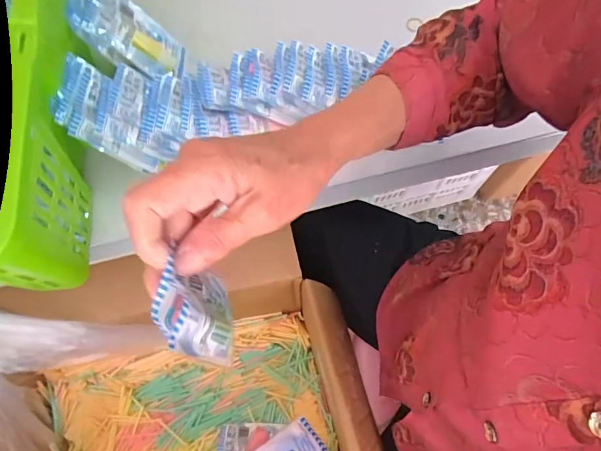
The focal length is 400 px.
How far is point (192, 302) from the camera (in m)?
0.228
